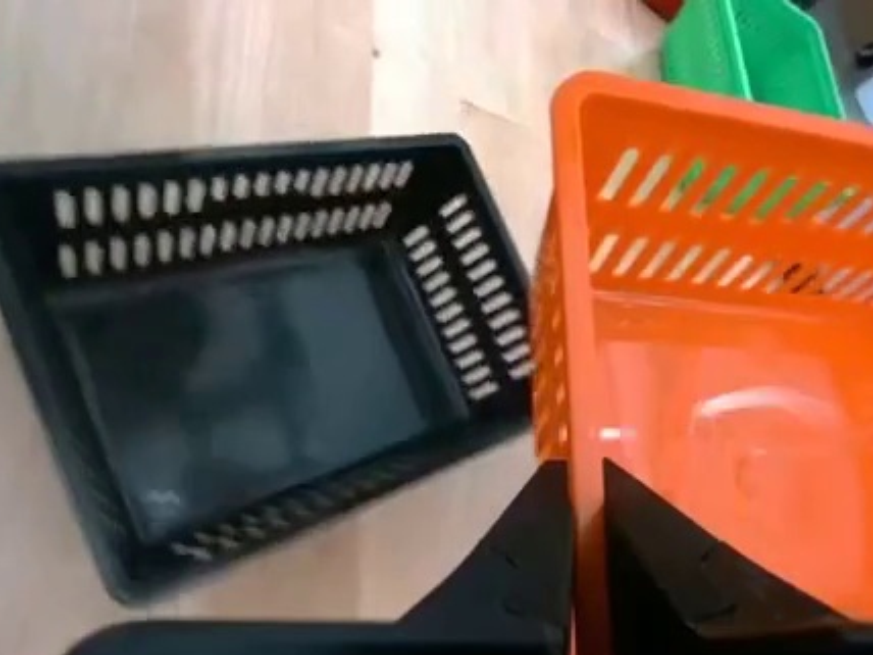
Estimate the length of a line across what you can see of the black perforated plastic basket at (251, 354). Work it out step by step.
Physical span ≈ 15.0 cm
Edge pixels: (32, 393), (499, 216)
Span in the image = √((499 - 32)² + (393 - 216)²) = 499 px
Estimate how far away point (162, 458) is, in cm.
19.9
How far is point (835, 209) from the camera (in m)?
0.144
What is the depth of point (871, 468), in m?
0.174
